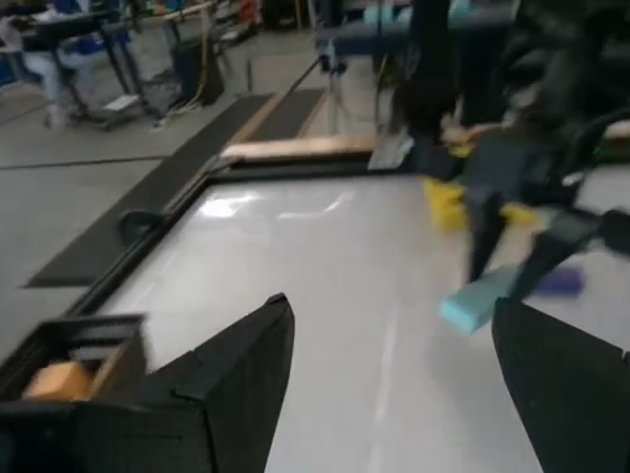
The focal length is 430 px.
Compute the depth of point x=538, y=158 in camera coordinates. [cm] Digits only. 23.3
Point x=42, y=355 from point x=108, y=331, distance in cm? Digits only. 6.4
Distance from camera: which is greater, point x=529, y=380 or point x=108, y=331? point x=108, y=331
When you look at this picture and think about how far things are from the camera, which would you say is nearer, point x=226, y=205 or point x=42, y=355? point x=42, y=355
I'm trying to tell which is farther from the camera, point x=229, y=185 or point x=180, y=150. point x=180, y=150
